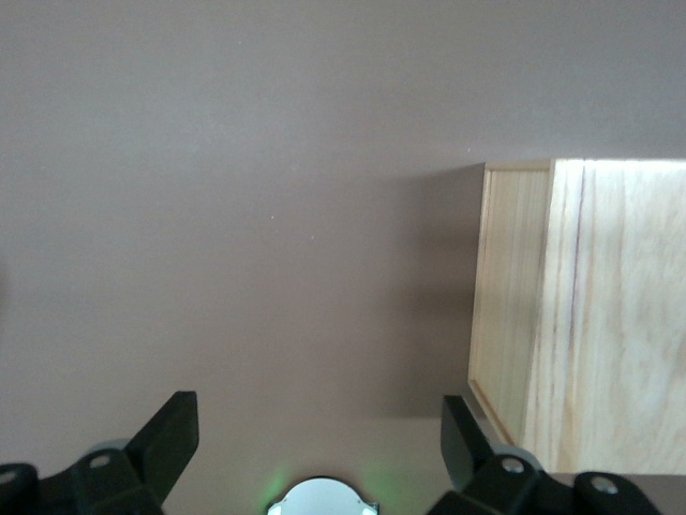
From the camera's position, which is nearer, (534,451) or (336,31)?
(534,451)

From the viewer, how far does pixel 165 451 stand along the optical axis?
12.3 centimetres

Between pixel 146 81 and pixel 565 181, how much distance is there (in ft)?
1.815

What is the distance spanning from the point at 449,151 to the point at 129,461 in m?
0.570

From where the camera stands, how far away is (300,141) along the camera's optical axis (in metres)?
0.594

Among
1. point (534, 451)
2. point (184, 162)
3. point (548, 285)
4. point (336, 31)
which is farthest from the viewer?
point (184, 162)

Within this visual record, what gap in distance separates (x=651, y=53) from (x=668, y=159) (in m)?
0.148

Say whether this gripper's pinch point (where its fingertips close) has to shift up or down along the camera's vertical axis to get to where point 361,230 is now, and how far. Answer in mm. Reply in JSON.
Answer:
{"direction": "up", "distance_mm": 110}

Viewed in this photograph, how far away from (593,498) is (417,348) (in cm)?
57.6

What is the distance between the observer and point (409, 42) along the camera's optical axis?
56.5 centimetres

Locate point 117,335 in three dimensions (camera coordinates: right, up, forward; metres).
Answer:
(-0.367, -0.117, 0.661)

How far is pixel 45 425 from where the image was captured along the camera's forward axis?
69.6 cm

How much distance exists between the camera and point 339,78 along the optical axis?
1.890 ft

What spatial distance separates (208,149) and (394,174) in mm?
272

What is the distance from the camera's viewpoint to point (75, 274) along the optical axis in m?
0.639

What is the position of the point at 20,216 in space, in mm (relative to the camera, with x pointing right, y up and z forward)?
(-491, 69, 621)

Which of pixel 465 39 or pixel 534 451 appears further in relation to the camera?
pixel 465 39

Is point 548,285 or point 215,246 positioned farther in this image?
point 215,246

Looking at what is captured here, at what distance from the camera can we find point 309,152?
598 mm

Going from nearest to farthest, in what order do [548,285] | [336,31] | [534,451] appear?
[548,285] → [534,451] → [336,31]

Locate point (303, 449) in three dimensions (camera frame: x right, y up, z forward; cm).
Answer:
(-7.2, -31.6, 70.0)

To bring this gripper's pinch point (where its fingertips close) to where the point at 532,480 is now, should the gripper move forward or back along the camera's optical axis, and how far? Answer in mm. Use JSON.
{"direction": "back", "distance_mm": 63}

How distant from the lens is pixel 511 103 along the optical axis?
0.580m

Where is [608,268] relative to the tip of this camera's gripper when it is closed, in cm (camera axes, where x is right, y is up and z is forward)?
(27.2, 5.6, 24.8)

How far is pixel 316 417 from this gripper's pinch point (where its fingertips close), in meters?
0.560

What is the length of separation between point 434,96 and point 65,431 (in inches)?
31.59

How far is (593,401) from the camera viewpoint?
0.443 m
